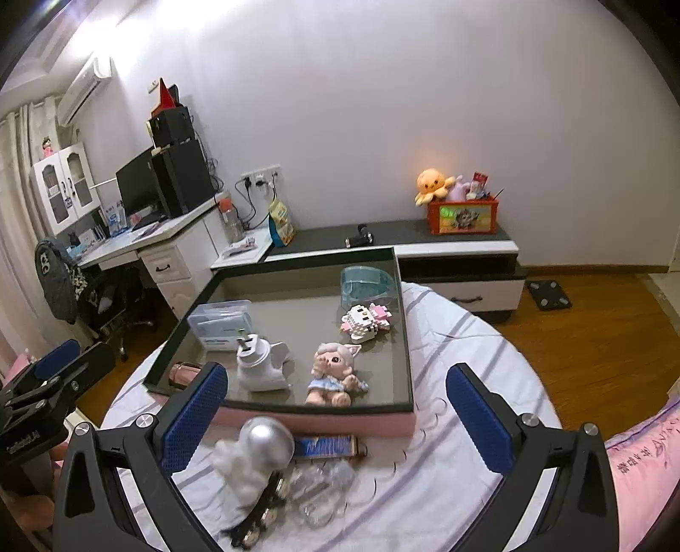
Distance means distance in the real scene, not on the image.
Between point column 278, row 224 and point column 391, row 407, the distance is 1225mm.
The straight-line distance between point column 503, row 370 and point column 410, row 321 is 126mm.
The distance between the lens and point column 503, row 370 is 219mm.
Straight-line distance, point column 376, row 359 to point column 343, row 323: 74mm.
As far as I can tell, point column 343, row 323 is 328mm from the camera.
